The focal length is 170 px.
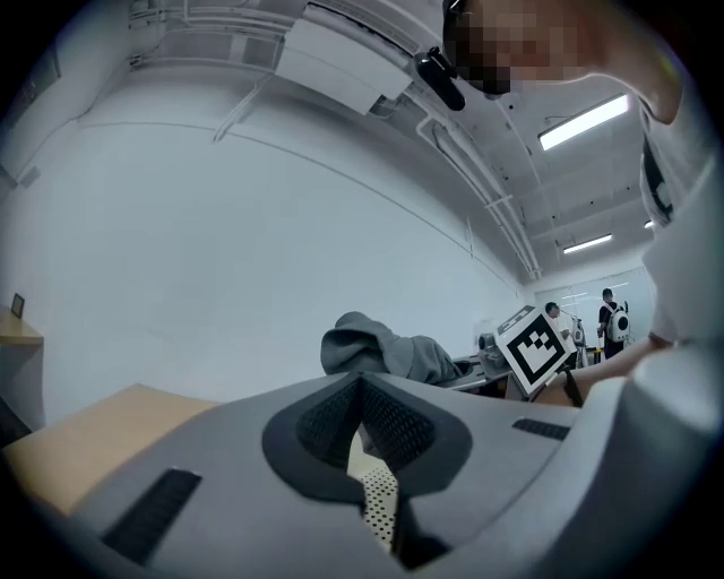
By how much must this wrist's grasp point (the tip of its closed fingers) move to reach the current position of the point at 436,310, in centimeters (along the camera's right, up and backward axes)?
(61.1, -13.0, -124.6)

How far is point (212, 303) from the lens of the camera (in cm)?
59.2

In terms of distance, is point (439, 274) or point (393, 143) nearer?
point (439, 274)

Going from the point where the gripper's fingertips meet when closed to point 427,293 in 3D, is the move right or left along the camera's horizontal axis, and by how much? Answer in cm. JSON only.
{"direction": "right", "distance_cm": 51.6}

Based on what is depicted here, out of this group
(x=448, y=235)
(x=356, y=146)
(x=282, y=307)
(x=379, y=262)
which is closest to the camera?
(x=282, y=307)

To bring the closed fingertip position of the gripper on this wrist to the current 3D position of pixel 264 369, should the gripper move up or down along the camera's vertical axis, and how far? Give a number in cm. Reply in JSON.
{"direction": "down", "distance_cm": 30.5}

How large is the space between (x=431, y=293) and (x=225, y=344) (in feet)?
4.589

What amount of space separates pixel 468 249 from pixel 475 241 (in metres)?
0.404

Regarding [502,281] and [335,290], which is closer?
[335,290]

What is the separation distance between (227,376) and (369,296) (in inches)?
32.67

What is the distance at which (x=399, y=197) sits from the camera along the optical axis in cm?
139.7

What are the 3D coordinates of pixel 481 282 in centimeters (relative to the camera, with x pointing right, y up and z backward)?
(160.2, 8.6, -202.4)

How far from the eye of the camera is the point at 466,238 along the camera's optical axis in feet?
6.709

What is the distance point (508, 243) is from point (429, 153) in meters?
3.114

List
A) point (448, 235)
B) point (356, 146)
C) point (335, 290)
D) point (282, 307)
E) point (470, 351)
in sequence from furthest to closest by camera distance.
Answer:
point (448, 235) → point (470, 351) → point (356, 146) → point (335, 290) → point (282, 307)

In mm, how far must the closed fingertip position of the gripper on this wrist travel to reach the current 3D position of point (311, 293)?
780

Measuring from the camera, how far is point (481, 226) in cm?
253.5

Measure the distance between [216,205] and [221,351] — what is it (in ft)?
2.283

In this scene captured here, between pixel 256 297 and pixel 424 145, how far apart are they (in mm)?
2483

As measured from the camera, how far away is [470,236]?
211.2cm

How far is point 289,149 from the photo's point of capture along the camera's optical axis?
35.63 inches

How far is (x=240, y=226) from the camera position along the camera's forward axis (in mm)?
704

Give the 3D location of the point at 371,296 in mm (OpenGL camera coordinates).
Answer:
(59, -51, -1034)

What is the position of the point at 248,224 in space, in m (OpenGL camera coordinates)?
(-0.562, 0.318, -0.726)

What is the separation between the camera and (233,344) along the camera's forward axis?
612 mm

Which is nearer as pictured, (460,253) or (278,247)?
(278,247)

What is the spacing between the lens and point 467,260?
74.69 inches
